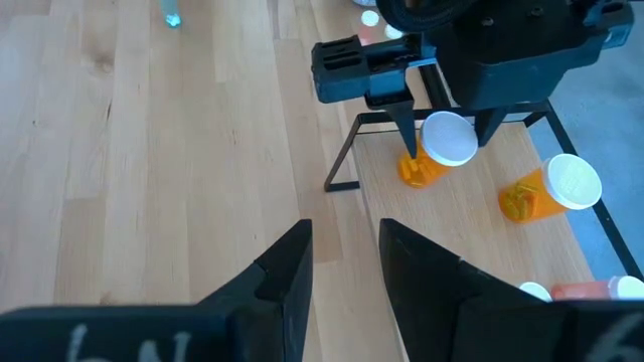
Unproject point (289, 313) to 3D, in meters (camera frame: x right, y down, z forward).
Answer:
(-0.006, 0.026, 0.062)

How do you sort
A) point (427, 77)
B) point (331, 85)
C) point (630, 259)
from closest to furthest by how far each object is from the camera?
point (331, 85), point (427, 77), point (630, 259)

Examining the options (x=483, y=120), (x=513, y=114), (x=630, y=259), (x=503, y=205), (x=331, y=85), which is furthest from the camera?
(x=630, y=259)

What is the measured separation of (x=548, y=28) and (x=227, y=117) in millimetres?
398

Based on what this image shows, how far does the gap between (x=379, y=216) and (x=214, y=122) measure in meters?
0.288

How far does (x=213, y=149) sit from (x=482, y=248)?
0.344 meters

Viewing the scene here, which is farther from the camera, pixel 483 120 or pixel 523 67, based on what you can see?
pixel 483 120

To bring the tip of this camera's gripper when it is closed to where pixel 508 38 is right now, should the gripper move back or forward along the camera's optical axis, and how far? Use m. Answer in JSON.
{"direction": "forward", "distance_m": 0.038}

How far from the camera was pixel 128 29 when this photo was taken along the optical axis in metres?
0.495

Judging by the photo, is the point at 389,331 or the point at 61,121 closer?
the point at 389,331

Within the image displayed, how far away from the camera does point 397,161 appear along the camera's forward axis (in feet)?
1.011

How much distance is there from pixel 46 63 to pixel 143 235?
0.298m

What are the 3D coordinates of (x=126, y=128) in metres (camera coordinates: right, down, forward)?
(-0.262, -0.070, 0.434)

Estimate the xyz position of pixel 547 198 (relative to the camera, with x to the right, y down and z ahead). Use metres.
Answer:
(0.186, 0.015, 0.262)

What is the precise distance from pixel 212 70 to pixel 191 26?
9.5cm

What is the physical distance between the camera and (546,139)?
160.9 cm

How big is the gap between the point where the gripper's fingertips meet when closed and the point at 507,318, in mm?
63

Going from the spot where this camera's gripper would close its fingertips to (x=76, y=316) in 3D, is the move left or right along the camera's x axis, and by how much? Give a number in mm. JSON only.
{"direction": "left", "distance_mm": 36}

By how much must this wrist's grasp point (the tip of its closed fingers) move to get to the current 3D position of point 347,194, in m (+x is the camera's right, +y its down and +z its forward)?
(0.027, 0.001, 0.336)

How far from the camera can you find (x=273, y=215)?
1.374 ft

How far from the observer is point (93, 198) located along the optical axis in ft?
1.289

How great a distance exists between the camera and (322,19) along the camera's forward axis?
0.563m

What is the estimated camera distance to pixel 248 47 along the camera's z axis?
0.516 metres

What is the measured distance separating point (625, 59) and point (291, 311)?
2.706 metres

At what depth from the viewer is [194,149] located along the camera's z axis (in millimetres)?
438

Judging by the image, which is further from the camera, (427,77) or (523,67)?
(427,77)

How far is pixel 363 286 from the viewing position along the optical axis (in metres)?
0.401
